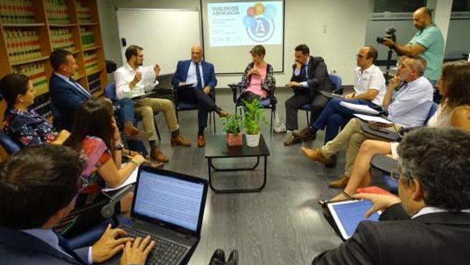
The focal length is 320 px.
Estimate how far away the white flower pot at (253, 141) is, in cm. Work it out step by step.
Opposite edges: (245, 136), (260, 136)
Actual size ≈ 13.4 cm
Size in pixels = 260 - 245 = 15 px
Depth = focal length · actual size / size in pixels = 320 · 13.4 / 15 = 285.9 cm
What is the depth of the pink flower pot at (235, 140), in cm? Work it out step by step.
Opposite edges: (226, 139), (242, 139)
Actual size ≈ 14.8 cm
Size in pixels = 242 - 226 = 16 px
Depth = focal length · actual size / size in pixels = 320 · 14.8 / 16 = 296.0 cm
